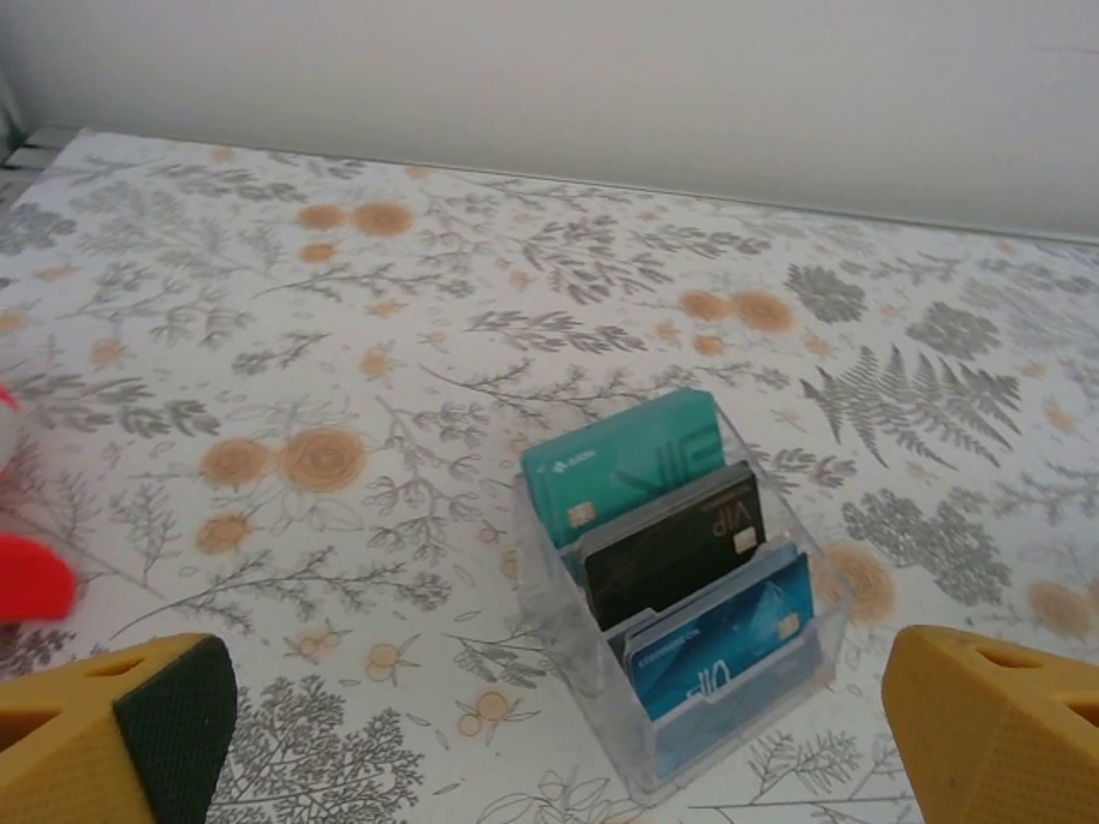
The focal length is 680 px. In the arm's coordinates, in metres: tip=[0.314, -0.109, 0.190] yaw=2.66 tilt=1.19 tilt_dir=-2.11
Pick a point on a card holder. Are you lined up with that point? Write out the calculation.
Card holder: at (658, 756)
Going straight down, the gripper lands: below the picture
Gap right in the picture ≈ 0.057 m
Gap up in the picture ≈ 0.033 m
Picture right, in the arm's axes = (cos(yaw), sin(yaw)) = (cos(2.66), sin(2.66)) = (-0.886, 0.463)
Picture up, in the arm's axes = (-sin(yaw), cos(yaw)) = (-0.463, -0.886)
Move = gap right × picture right + gap up × picture up = 0.057 × (-0.886, 0.463) + 0.033 × (-0.463, -0.886) = (-0.066, -0.003) m
New position = tip + move = (0.314, -0.109) + (-0.066, -0.003) = (0.248, -0.112) m
Length of the move = √((-0.066)² + (-0.003)²) = 0.066 m
Lined up (within 0.02 m)? 0.066 ≥ 0.02, so no
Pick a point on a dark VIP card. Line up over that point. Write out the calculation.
Dark VIP card: at (646, 567)
Going straight down, the gripper lands: below the picture
Gap right in the picture ≈ 0.053 m
Gap up in the picture ≈ 0.093 m
Picture right, in the arm's axes = (cos(yaw), sin(yaw)) = (cos(2.66), sin(2.66)) = (-0.886, 0.463)
Picture up, in the arm's axes = (-sin(yaw), cos(yaw)) = (-0.463, -0.886)
Move = gap right × picture right + gap up × picture up = 0.053 × (-0.886, 0.463) + 0.093 × (-0.463, -0.886) = (-0.090, -0.058) m
New position = tip + move = (0.314, -0.109) + (-0.090, -0.058) = (0.224, -0.167) m
Length of the move = √((-0.090)² + (-0.058)²) = 0.107 m
Already lined up (within 0.02 m)? 0.107 ≥ 0.02, so no
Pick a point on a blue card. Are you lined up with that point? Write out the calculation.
Blue card: at (723, 634)
Going straight down, the gripper lands: below the picture
Gap right in the picture ≈ 0.084 m
Gap up in the picture ≈ 0.073 m
Picture right, in the arm's axes = (cos(yaw), sin(yaw)) = (cos(2.66), sin(2.66)) = (-0.886, 0.463)
Picture up, in the arm's axes = (-sin(yaw), cos(yaw)) = (-0.463, -0.886)
Move = gap right × picture right + gap up × picture up = 0.084 × (-0.886, 0.463) + 0.073 × (-0.463, -0.886) = (-0.108, -0.026) m
New position = tip + move = (0.314, -0.109) + (-0.108, -0.026) = (0.206, -0.135) m
Length of the move = √((-0.108)² + (-0.026)²) = 0.111 m
Lined up (within 0.02 m)? 0.111 ≥ 0.02, so no
